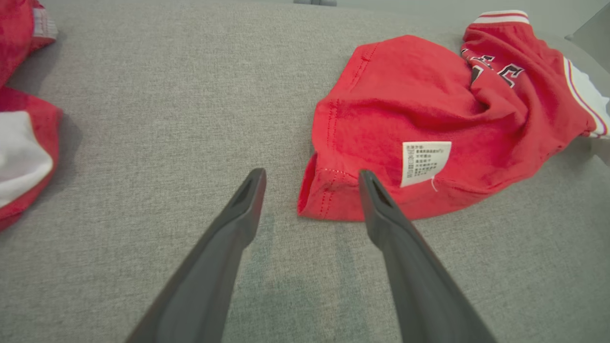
Can you tell me which is farther away, the garment at column 445, row 120 or the white label at column 424, row 154? Use a full sentence.
Ranking the garment at column 445, row 120 and the white label at column 424, row 154 by depth, the farther comes out as the garment.
Teleop here, how wide is the white label at column 424, row 154 so I can set the jaws? Use centimeters. Use a full sentence.
Edge to edge, the white label at column 424, row 154 spans 2.5 cm.
how far the garment at column 445, row 120 from the white label at column 424, row 154
Use centimeters. Use a full sentence.
Measured point to point, the garment at column 445, row 120 and the white label at column 424, row 154 are 5.0 cm apart.
